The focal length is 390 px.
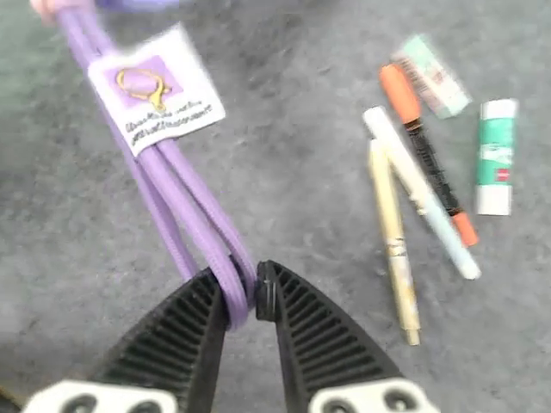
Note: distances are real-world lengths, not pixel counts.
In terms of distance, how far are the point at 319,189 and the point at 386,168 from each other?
4.8 cm

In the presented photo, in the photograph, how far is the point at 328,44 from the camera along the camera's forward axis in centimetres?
26.3

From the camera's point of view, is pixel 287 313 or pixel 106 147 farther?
pixel 106 147

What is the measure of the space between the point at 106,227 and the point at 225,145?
0.285 ft

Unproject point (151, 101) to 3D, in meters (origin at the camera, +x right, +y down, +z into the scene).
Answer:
(-0.040, -0.032, 0.118)

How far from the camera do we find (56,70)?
0.23 meters

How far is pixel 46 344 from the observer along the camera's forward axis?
22.4cm

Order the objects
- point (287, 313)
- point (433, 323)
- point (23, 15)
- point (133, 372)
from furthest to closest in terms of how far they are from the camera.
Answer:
1. point (433, 323)
2. point (23, 15)
3. point (287, 313)
4. point (133, 372)

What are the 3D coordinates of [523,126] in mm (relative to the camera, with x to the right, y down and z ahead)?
(181, -62, 296)

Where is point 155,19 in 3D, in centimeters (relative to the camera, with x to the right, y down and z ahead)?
(-7.9, -11.6, 24.0)

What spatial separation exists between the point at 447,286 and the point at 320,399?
23.4 cm

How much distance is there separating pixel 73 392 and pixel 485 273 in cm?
28.6

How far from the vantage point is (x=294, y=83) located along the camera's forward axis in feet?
0.85

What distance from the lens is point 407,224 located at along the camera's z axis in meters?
0.27

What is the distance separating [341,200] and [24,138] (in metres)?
0.20

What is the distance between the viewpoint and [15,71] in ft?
0.73

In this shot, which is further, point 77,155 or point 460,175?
point 460,175

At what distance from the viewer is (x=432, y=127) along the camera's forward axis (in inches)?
11.00

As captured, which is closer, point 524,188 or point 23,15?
point 23,15

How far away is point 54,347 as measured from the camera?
8.84 inches

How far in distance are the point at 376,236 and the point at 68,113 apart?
0.685ft

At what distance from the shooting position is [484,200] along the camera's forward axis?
0.28 metres

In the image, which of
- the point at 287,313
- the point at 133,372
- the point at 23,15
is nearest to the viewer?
the point at 133,372
